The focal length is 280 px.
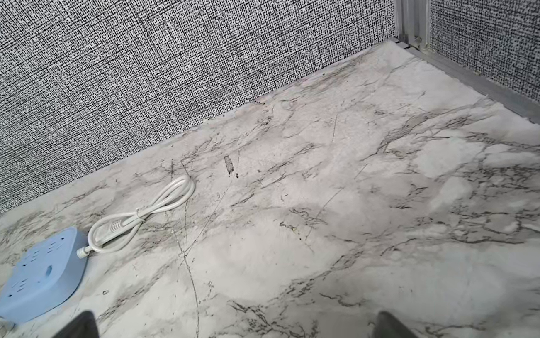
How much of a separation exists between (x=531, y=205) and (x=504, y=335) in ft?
0.318

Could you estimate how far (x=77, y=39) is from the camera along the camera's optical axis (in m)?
0.403

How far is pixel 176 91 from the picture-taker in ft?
1.544

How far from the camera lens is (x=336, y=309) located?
21.3 cm

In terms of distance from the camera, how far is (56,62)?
0.415m

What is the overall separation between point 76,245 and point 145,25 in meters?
0.312

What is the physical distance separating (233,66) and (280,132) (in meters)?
0.150

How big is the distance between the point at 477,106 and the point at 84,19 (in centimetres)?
51.9

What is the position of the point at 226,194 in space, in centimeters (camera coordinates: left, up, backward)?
(5.6, -3.0, -34.6)

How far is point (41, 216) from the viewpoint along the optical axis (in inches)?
18.92

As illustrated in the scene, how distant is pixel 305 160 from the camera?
0.342 metres

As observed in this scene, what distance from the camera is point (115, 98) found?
0.460 meters

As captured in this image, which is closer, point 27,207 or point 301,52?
point 301,52

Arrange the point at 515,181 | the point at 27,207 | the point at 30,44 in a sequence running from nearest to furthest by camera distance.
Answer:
the point at 515,181 → the point at 30,44 → the point at 27,207

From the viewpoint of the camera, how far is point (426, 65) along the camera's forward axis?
400 mm

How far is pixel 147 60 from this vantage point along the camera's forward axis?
43.6 centimetres

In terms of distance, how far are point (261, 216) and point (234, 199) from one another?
50 mm

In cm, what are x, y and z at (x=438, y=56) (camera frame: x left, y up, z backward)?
(-23.7, 14.9, -42.9)

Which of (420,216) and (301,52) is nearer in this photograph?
(420,216)

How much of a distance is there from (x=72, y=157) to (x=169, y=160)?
0.223 metres

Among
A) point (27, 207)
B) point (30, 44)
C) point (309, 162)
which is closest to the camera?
point (309, 162)

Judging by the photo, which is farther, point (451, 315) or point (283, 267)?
point (283, 267)

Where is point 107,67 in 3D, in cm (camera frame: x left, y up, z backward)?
(26.8, 15.6, -43.2)
